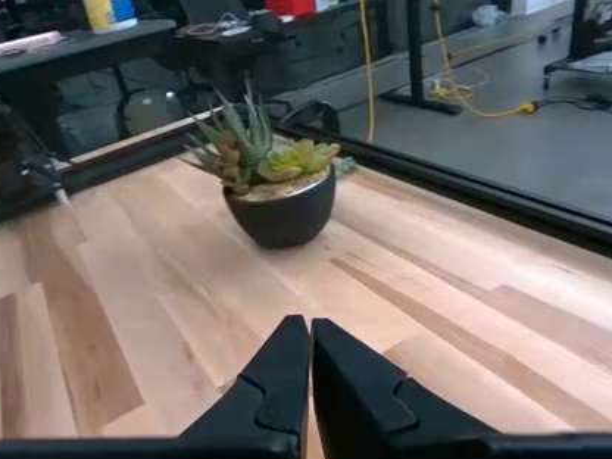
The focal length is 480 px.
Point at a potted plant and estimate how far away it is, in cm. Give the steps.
Position in the image: (275, 171)
Endpoints: (207, 141), (329, 214)
Size in pixels = sqrt((329 - 207)**2 + (214 - 141)**2) = 142 px
Physical size ~ 13.0 cm
Distance from the camera = focal length * physical size / size in pixels = 480 * 13.0 / 142 = 43.9 cm
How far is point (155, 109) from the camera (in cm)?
362.1
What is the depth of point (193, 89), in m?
3.729
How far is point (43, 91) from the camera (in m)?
1.079
